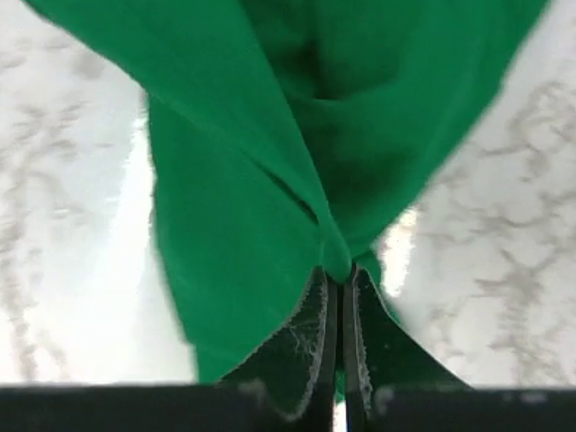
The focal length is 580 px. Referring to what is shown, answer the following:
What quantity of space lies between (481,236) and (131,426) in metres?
0.26

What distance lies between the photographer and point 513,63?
266 mm

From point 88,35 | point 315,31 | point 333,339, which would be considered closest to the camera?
point 333,339

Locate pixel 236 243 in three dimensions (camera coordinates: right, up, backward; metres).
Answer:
(-0.021, -0.012, -0.244)

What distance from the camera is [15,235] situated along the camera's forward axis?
0.29 m

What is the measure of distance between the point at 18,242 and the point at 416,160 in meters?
0.19

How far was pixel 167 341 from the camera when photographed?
29.0 centimetres

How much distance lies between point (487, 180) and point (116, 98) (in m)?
0.18

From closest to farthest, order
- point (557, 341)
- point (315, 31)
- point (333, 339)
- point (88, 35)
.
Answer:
point (333, 339) → point (88, 35) → point (315, 31) → point (557, 341)

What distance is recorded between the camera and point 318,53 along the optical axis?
10.14 inches

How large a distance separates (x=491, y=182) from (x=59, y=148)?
209mm

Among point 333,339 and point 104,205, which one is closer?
point 333,339

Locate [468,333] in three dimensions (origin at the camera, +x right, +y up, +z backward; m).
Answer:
(0.091, -0.059, -0.280)

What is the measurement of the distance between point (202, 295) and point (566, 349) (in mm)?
182

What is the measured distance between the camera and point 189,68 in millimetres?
219

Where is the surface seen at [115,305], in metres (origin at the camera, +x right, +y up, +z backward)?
(-0.083, -0.043, -0.290)

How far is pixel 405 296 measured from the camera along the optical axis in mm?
280

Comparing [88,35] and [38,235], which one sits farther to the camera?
[38,235]

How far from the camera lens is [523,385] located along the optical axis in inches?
11.22

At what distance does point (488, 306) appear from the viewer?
0.28 meters

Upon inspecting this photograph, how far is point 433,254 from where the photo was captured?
0.28 meters

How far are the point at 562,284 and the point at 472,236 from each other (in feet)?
0.17
